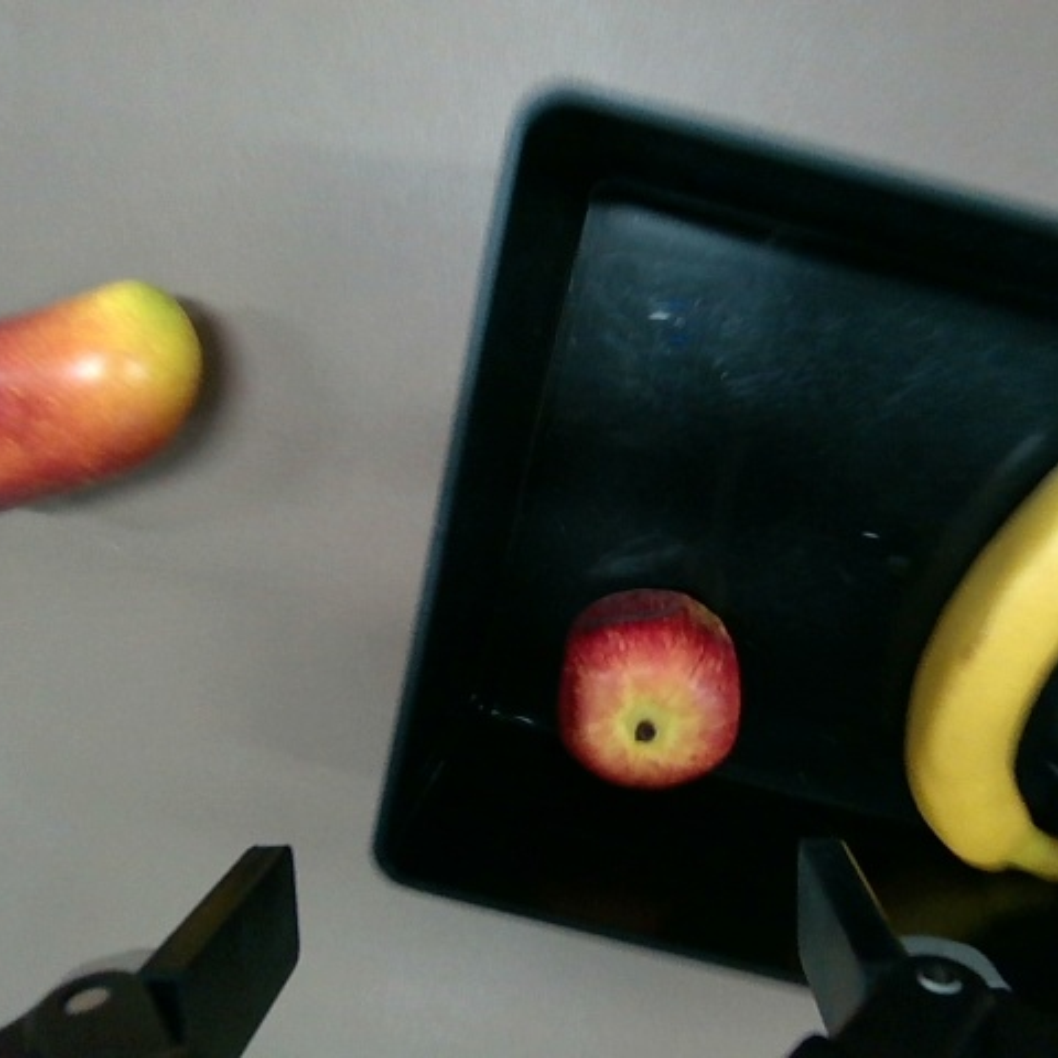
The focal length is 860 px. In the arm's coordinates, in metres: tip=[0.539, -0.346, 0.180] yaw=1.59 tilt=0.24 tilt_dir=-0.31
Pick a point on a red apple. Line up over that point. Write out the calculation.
Red apple: pixel (649, 688)
Going straight down, the gripper lands at: (615, 552)
Offset right in the image ≈ 0.015 m
Offset up in the image ≈ -0.026 m
Image right, in the arm's axes = (cos(yaw), sin(yaw)) = (cos(1.59), sin(1.59)) = (-0.019, 1.000)
Image up, in the arm's axes = (-sin(yaw), cos(yaw)) = (-1.000, -0.019)
Move = offset right × image right + offset up × image up = 0.015 × (-0.019, 1.000) + (-0.026) × (-1.000, -0.019) = (0.026, 0.015) m
Target = tip + move = (0.539, -0.346) + (0.026, 0.015) = (0.565, -0.331) m
Length of the move = √(0.026² + 0.015²) = 0.030 m
Lined up before the move (within 0.02 m)? 0.030 ≥ 0.02, so no
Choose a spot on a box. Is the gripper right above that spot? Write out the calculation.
Box: pixel (457, 574)
Going straight down, the gripper lands at: (615, 552)
Offset right in the image ≈ -0.045 m
Offset up in the image ≈ 0.018 m (as if seen from straight overhead; perspective puts the point's pixel below the landing spot)
Image right, in the arm's axes = (cos(yaw), sin(yaw)) = (cos(1.59), sin(1.59)) = (-0.019, 1.000)
Image up, in the arm's axes = (-sin(yaw), cos(yaw)) = (-1.000, -0.019)
Move = offset right × image right + offset up × image up = -0.045 × (-0.019, 1.000) + 0.018 × (-1.000, -0.019) = (-0.017, -0.045) m
Target = tip + move = (0.539, -0.346) + (-0.017, -0.045) = (0.522, -0.391) m
Length of the move = √((-0.017)² + (-0.045)²) = 0.048 m
Lined up (within 0.02 m)? 0.048 ≥ 0.02, so no
